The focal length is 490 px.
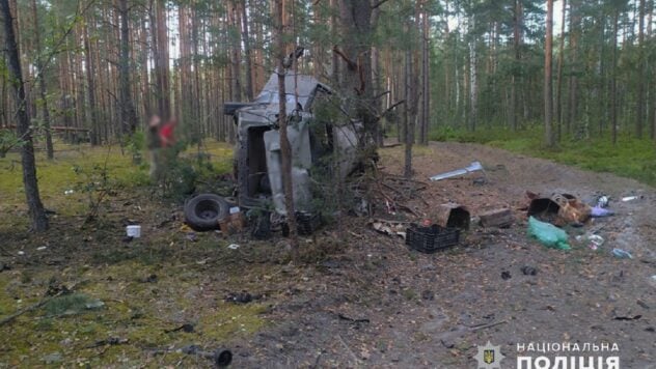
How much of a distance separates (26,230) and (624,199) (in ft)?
34.2

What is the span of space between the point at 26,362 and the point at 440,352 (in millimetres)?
3133

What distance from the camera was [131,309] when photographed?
4.47 metres

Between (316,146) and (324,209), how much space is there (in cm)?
102

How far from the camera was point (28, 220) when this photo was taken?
7738mm

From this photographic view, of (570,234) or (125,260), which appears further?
(570,234)

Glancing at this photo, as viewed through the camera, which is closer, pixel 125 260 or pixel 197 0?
pixel 125 260

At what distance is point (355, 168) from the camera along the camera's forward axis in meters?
7.87

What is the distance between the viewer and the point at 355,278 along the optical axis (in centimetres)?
547

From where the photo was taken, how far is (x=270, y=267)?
18.7 ft

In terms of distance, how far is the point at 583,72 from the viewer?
21.9m

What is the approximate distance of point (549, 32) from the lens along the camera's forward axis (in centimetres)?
1697

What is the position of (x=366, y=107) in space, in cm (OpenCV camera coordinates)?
(59, -117, 733)

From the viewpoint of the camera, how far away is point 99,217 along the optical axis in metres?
8.03

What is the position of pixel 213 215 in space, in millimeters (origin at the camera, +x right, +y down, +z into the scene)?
(-1882, 503, 7973)

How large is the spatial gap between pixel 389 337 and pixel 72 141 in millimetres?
17067

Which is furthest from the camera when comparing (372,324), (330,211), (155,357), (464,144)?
(464,144)

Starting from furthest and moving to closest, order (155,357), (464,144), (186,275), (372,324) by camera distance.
(464,144) → (186,275) → (372,324) → (155,357)

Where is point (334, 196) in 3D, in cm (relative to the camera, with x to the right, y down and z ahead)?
(9, 17, 681)

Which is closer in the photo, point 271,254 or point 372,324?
point 372,324

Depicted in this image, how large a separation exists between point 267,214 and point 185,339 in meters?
3.33

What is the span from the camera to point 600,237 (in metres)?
7.19

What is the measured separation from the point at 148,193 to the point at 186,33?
13243mm
